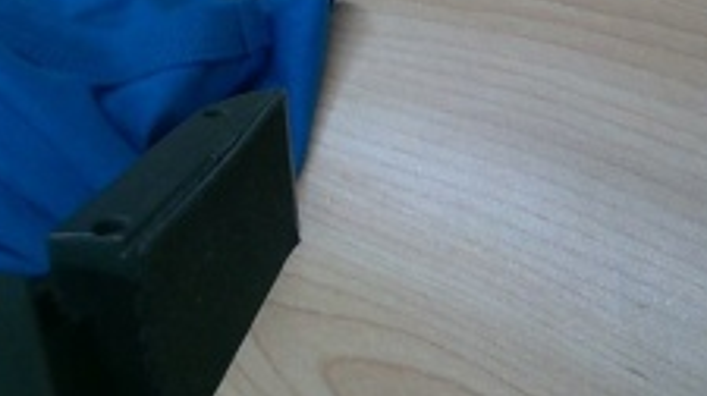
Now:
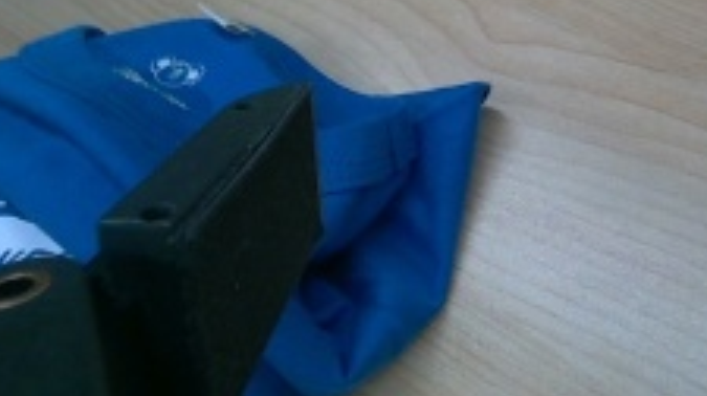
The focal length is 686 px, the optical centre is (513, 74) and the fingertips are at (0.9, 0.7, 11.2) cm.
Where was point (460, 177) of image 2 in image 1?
[311, 59]
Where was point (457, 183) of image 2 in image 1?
[308, 64]
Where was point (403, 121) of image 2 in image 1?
[254, 11]
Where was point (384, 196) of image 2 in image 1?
[237, 76]
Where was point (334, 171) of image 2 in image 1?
[177, 47]
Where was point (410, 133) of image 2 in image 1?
[262, 23]
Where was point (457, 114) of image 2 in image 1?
[305, 3]
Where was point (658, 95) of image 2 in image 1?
out of view
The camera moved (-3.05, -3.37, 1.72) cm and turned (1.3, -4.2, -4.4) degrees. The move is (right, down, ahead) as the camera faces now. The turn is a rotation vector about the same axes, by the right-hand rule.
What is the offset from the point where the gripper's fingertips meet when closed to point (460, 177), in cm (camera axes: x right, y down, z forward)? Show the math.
In image 1: (311, 59)
Lens distortion: small
Without the rotation = (311, 59) rotated by (-1.3, 4.2, 4.4) degrees = (366, 61)
Shift in y = 61 − 177 = -116 px
Pixels from centre = 61 − 74 = -13 px
Depth = (focal length × move down − pixels from centre × move ahead) ÷ shift = (686 × (-3.37) − (-13) × 1.72) ÷ (-116) = (-2311.82 − (-22.36)) ÷ (-116) = -2289.46 ÷ (-116) = 19.7 cm
Right of the camera = (x − centre x) × depth ÷ focal length = (460 − 513) × 19.7 ÷ 686 = -1.5 cm
Down from the camera = (y − centre y) × depth ÷ focal length = (177 − 74) × 19.7 ÷ 686 = 3.0 cm
From the fingertips = (right, down, depth) − fingertips = (-1.5, 3.0, 19.7) − (0.9, 0.7, 11.2) = (-2.4, 2.3, 8.5) cm
Between the fingers? no
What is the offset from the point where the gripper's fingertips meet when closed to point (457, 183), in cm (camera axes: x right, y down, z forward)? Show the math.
In image 1: (308, 64)
Lens distortion: small
Without the rotation = (308, 64) rotated by (-1.3, 4.2, 4.4) degrees = (362, 66)
Shift in y = 66 − 183 = -117 px
Pixels from centre = 66 − 74 = -8 px
Depth = (focal length × move down − pixels from centre × move ahead) ÷ shift = (686 × (-3.37) − (-8) × 1.72) ÷ (-117) = (-2311.82 − (-13.76)) ÷ (-117) = -2298.06 ÷ (-117) = 19.6 cm
Right of the camera = (x − centre x) × depth ÷ focal length = (457 − 513) × 19.6 ÷ 686 = -1.6 cm
Down from the camera = (y − centre y) × depth ÷ focal length = (183 − 74) × 19.6 ÷ 686 = 3.1 cm
From the fingertips = (right, down, depth) − fingertips = (-1.6, 3.1, 19.6) − (0.9, 0.7, 11.2) = (-2.5, 2.4, 8.4) cm
Between the fingers? no
